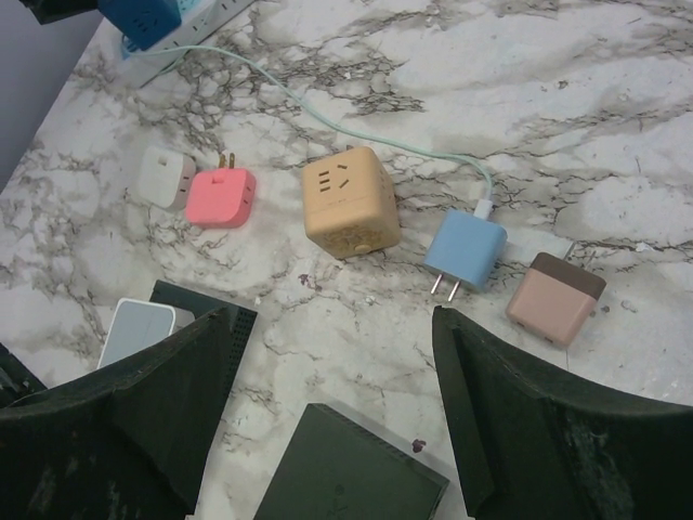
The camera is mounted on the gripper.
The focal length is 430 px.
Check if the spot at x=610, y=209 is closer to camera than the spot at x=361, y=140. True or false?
true
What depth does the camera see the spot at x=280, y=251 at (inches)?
about 14.3 in
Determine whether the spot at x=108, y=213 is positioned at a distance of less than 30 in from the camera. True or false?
true
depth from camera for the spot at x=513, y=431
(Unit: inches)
about 3.1 in
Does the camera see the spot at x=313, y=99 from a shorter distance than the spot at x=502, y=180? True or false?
false
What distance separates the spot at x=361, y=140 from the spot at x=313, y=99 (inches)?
about 3.0 in
